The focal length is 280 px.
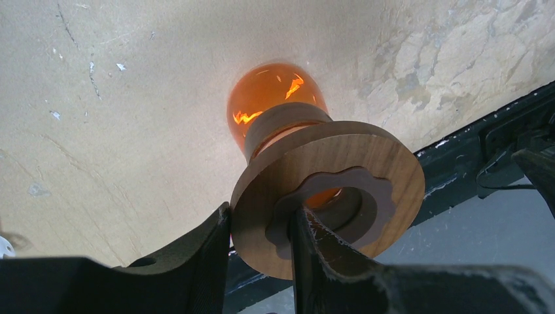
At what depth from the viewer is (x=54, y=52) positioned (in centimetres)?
21.0

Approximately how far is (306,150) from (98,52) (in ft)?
0.657

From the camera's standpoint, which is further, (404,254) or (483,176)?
(404,254)

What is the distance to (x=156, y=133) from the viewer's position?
258mm

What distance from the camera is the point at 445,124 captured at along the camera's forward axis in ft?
1.041

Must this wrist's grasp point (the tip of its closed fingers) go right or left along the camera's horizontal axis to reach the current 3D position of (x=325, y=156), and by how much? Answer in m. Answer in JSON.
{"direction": "right", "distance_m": 0.026}

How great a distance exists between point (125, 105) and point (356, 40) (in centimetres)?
20.9

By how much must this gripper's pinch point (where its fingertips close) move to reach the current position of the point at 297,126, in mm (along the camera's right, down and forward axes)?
(17, -44, 16)

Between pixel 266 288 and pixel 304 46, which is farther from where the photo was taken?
pixel 266 288

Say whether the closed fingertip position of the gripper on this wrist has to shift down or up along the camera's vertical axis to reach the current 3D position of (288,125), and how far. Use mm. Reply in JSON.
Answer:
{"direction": "up", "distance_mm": 45}

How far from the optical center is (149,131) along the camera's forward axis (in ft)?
0.839

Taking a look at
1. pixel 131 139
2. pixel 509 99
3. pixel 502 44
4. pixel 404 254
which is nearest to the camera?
pixel 131 139

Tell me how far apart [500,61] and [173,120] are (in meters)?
0.333

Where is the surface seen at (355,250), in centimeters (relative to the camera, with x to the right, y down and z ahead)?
(2.3, 2.8, 8.6)

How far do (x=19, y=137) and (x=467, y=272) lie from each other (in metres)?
0.321

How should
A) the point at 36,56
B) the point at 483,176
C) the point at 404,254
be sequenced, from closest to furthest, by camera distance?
the point at 36,56 → the point at 483,176 → the point at 404,254

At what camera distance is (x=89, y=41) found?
0.211 m

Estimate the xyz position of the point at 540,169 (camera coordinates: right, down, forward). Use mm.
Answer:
(131, 5, 141)

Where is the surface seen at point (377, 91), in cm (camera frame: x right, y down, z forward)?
(9.6, -6.8, 28.0)

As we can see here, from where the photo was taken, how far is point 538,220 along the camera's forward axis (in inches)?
17.27

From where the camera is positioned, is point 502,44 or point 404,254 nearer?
point 502,44

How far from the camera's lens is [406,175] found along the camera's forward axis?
13.2 centimetres

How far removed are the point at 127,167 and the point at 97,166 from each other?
2.5 centimetres

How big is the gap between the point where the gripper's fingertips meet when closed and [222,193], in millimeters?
170

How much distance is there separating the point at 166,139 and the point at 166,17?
10.5cm

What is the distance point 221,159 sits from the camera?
28.5 cm

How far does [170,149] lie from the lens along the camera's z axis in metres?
0.269
